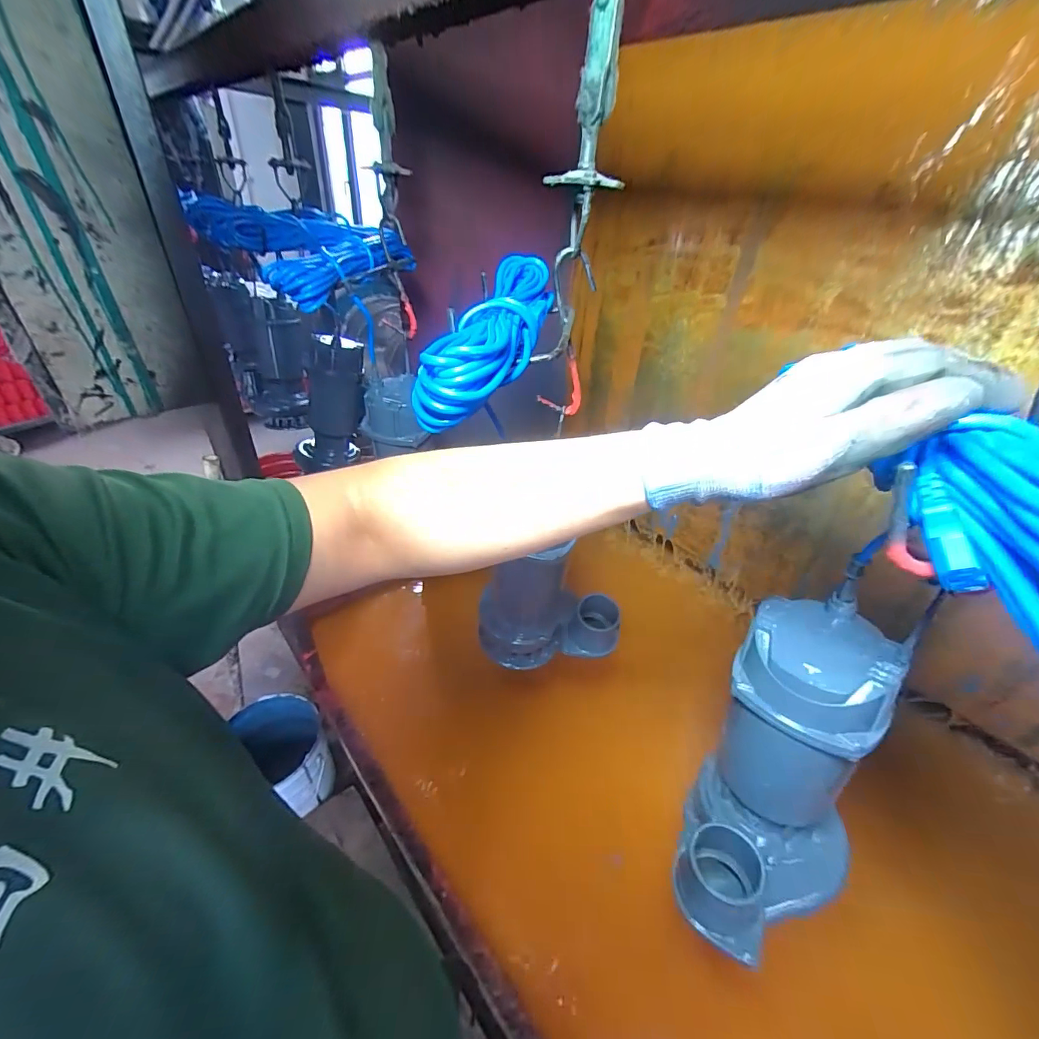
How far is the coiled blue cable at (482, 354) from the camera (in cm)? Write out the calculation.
Edges: (548, 269), (417, 421)
True span ≈ 21.9 cm
Span in pixels = √((548 − 417)² + (421 − 269)²) = 201 px
Focal length ≈ 450 px
Depth = focal length × true span / span in pixels = 450 × 21.9 / 201 = 49.0 cm
